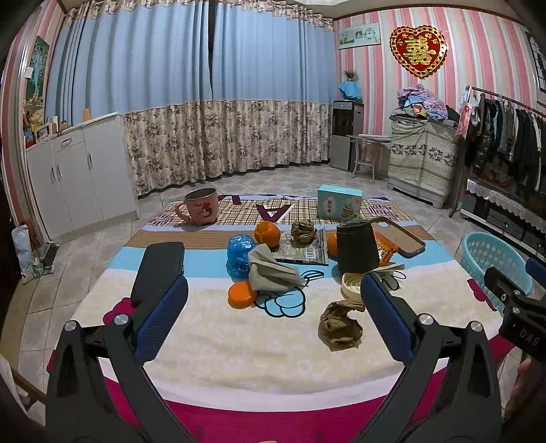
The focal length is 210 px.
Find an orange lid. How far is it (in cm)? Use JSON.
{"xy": [241, 295], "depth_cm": 27.3}
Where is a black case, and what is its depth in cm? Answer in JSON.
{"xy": [159, 269], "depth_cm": 31.0}
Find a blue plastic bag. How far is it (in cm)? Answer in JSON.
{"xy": [240, 254], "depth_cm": 32.7}
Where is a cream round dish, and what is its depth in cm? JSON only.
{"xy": [351, 285], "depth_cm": 29.3}
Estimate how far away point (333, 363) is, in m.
0.185
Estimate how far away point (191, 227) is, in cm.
47.1
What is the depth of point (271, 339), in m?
0.221
